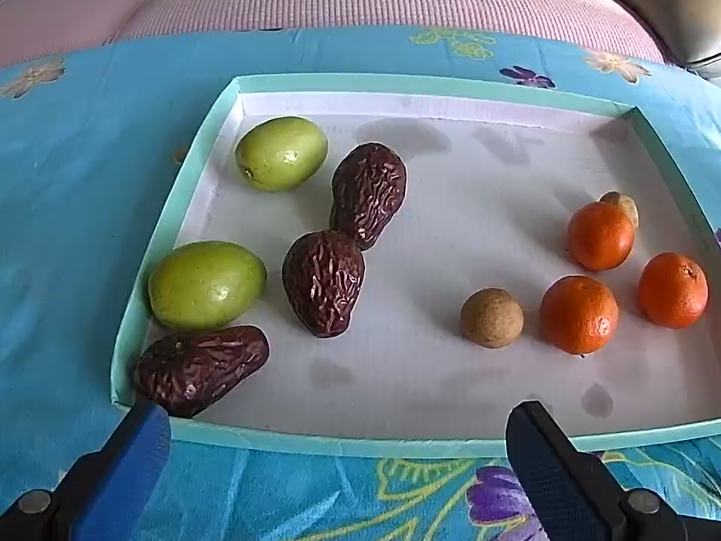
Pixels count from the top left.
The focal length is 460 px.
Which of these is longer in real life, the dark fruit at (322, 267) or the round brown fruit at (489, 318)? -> The dark fruit
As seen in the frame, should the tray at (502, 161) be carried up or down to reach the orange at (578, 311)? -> Down
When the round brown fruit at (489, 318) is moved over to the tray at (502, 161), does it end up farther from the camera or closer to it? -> Farther
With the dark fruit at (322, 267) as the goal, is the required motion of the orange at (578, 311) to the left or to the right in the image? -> Left
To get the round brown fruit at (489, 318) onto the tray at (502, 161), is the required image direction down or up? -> Up
